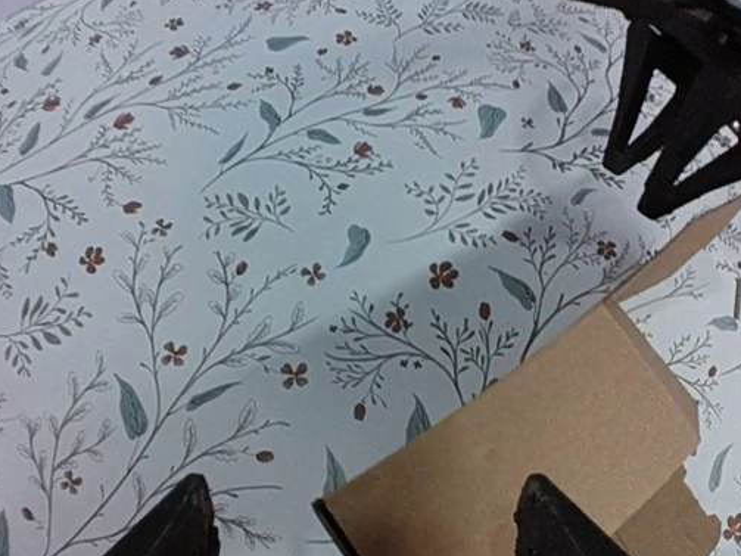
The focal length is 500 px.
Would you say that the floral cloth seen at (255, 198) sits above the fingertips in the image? yes
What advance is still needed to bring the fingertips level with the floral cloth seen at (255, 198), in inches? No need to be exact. 8 in
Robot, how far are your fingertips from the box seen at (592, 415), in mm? 76 mm
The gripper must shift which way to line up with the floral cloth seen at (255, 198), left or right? left
